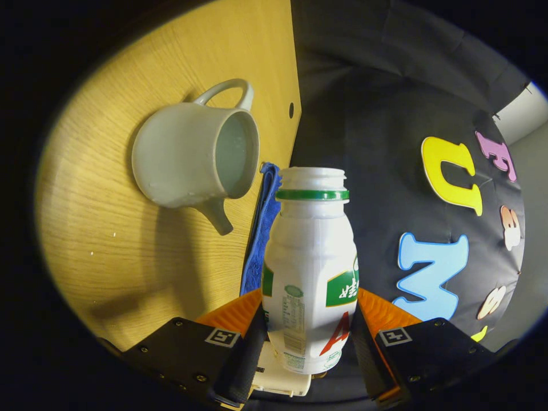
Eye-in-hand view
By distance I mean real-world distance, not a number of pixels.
The distance from the spot at pixel (286, 153) to the spot at pixel (325, 155) is 0.12 metres.
Between the spot at pixel (335, 80) and the spot at pixel (305, 297), the one lying at greater depth is the spot at pixel (335, 80).
From where the picture was taken, the spot at pixel (286, 153) is about 0.52 metres away.
From where the picture was taken, the spot at pixel (325, 155) is about 0.53 metres away.
